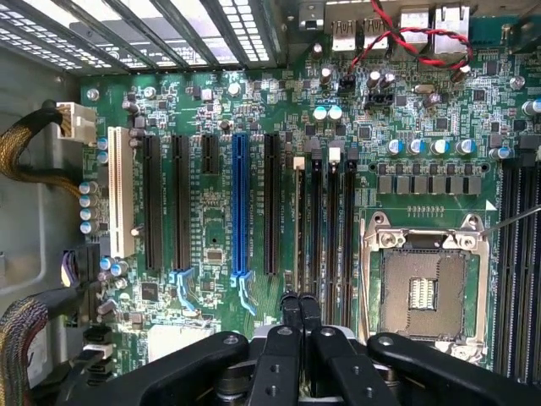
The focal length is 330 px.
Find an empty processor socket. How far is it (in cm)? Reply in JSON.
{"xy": [421, 291], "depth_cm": 20.9}
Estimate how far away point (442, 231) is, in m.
0.201
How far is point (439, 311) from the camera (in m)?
0.208
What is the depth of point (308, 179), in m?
0.214
